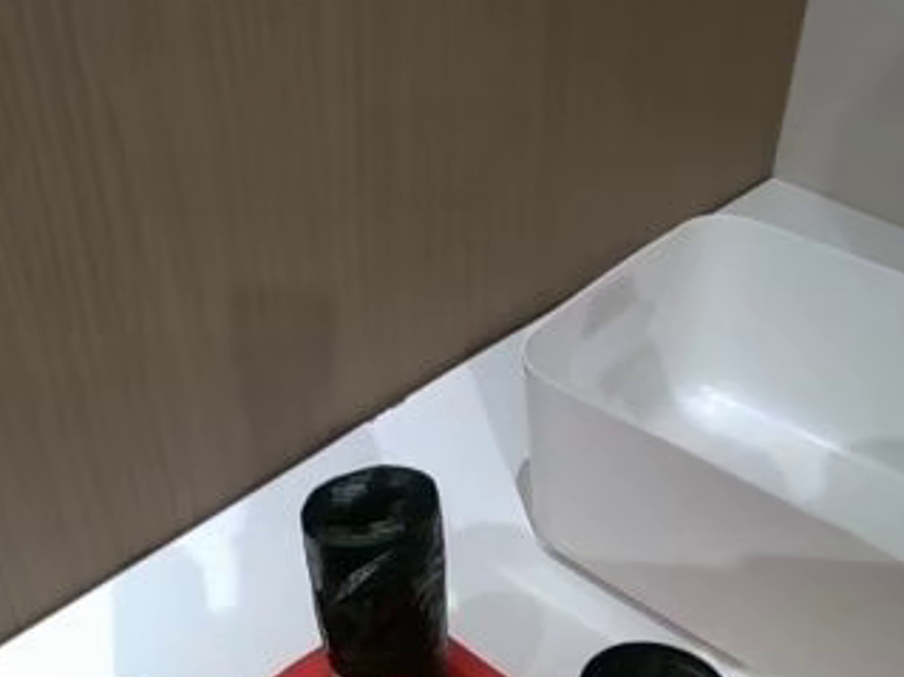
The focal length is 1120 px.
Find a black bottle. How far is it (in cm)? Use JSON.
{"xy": [369, 525], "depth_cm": 37.0}
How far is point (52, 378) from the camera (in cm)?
48.9
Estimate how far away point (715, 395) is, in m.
0.680
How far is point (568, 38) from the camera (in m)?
0.634
